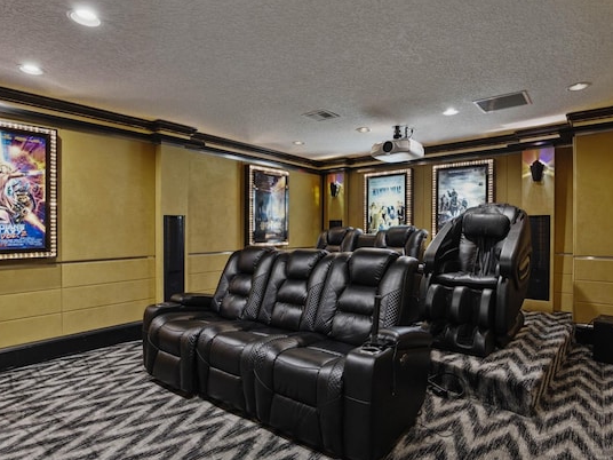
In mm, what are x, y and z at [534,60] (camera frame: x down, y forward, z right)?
(-1386, 3085, 1863)

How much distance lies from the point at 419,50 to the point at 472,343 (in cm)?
253

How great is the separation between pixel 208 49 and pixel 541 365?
3.65 metres

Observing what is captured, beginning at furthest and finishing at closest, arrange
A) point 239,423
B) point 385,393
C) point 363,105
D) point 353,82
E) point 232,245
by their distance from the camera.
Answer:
1. point 232,245
2. point 363,105
3. point 353,82
4. point 239,423
5. point 385,393

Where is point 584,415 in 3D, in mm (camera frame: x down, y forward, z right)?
(1372, 2780, 2057)

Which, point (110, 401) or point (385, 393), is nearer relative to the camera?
point (385, 393)

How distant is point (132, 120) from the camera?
16.1 feet

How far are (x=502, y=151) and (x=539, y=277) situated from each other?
6.47 feet

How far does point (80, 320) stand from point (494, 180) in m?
6.09

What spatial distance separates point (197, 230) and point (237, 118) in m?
1.88

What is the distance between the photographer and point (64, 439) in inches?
102

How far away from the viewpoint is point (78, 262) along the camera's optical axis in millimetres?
4516

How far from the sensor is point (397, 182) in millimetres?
7124

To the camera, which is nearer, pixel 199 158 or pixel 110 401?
pixel 110 401

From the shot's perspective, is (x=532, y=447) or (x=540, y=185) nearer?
(x=532, y=447)

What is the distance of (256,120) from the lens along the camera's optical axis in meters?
5.02

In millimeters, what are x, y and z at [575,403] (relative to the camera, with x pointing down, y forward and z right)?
(1369, 2980, 2130)

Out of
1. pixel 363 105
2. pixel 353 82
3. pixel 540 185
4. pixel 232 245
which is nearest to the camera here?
pixel 353 82

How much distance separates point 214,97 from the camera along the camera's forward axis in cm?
414

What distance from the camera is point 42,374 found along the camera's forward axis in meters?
3.80

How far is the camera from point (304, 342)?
2812mm

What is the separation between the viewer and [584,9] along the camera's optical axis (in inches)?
92.7

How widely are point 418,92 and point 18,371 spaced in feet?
16.0
